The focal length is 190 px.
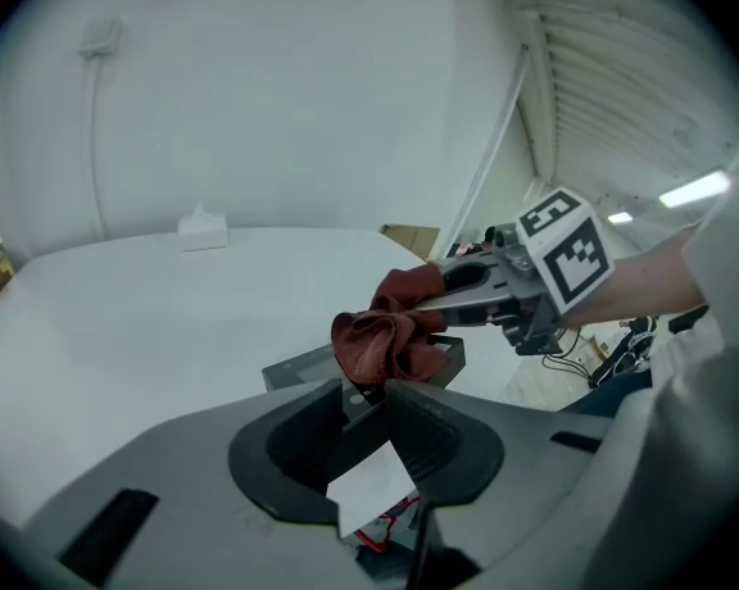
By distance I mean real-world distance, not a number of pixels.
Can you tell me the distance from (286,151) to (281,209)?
17.9 centimetres

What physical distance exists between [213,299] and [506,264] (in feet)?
1.235

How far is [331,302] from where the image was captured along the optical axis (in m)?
0.321

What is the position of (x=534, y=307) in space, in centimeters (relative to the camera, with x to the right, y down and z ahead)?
(13.9, 1.1, 13.7)

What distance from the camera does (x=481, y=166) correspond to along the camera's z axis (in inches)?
46.41

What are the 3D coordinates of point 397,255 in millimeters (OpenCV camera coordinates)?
(81, -114, 556)

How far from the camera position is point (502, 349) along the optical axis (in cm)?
34.1

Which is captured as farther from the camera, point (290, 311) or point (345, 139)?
point (345, 139)

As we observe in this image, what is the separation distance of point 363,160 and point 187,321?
2.378ft

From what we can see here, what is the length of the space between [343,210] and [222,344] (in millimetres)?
656

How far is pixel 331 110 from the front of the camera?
440 millimetres

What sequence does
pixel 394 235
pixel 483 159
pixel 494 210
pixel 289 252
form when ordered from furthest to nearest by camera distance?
pixel 494 210
pixel 483 159
pixel 394 235
pixel 289 252

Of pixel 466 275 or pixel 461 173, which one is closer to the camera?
pixel 466 275

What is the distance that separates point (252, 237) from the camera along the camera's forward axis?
0.404 metres

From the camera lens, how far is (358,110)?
19.12 inches

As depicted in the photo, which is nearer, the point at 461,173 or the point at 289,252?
the point at 289,252

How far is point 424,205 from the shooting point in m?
1.043

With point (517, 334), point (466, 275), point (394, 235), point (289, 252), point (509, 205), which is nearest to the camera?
point (517, 334)

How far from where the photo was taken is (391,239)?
101.8 cm

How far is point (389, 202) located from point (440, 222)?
0.599 metres

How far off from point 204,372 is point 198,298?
13.0cm

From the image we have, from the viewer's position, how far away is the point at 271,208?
52.8 centimetres

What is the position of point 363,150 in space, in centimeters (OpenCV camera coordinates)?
(-1.6, -52.4, 60.1)
